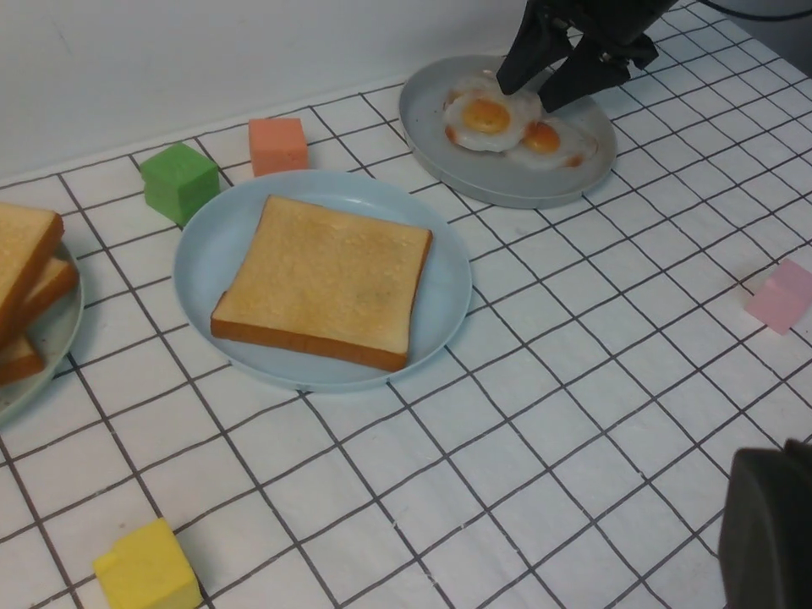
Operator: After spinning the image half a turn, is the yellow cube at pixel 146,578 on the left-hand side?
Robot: no
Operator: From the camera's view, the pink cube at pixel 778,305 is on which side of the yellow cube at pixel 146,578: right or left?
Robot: right
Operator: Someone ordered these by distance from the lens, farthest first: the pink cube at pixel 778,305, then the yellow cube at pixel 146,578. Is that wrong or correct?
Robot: correct
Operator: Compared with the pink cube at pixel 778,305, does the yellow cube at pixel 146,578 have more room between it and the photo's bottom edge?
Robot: no
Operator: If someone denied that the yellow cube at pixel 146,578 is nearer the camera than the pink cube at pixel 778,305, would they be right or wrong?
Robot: wrong
